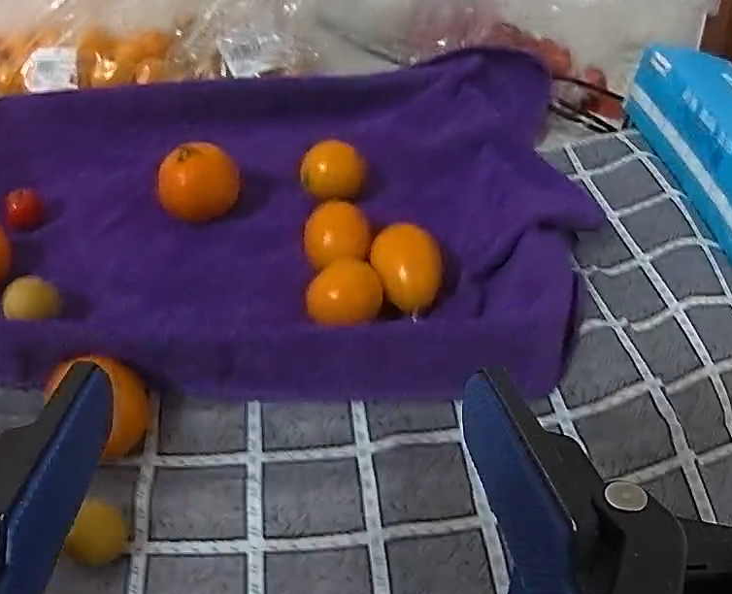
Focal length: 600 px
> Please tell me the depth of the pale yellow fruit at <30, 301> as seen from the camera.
240 millimetres
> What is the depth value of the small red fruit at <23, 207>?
291 millimetres
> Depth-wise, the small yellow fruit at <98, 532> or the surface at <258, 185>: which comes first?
the small yellow fruit at <98, 532>
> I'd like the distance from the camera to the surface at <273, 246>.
301 millimetres
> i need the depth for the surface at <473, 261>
278 millimetres
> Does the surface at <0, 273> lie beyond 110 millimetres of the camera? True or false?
true
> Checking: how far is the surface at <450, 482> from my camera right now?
221 millimetres
